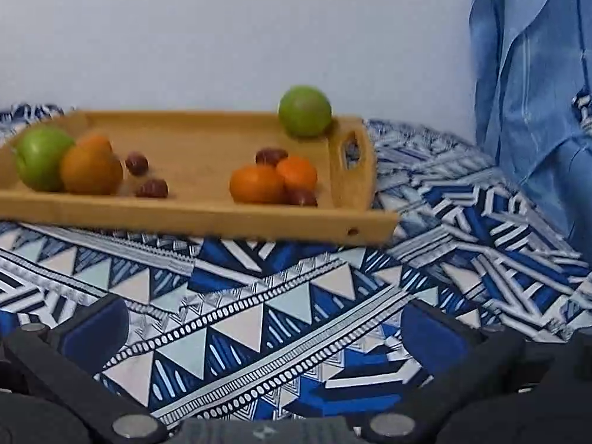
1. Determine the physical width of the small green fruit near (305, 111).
about 5.8 cm
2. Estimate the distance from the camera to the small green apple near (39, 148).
about 33.3 cm
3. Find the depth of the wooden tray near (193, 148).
about 46.1 cm
